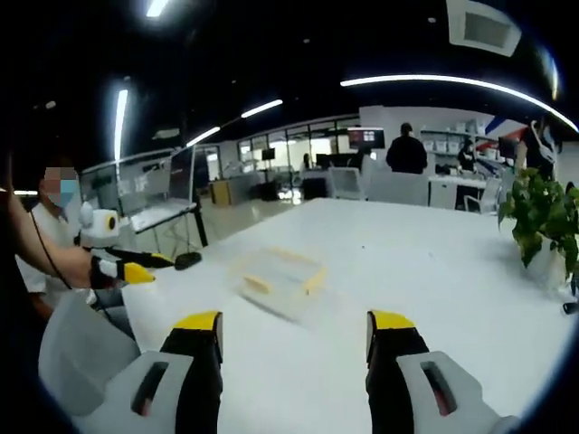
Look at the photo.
Input: Between pixel [389, 111] and pixel [139, 132], what's closest to the camera?
A. pixel [139, 132] B. pixel [389, 111]
Output: A.
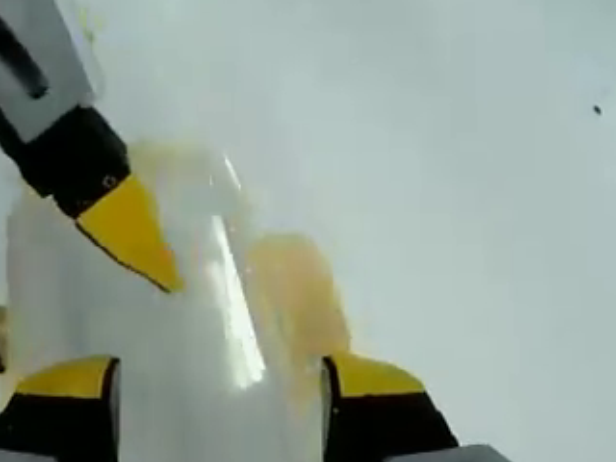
Input: Between pixel [191, 266] and pixel [341, 83], what's closest to the camera?
A. pixel [341, 83] B. pixel [191, 266]
Output: B.
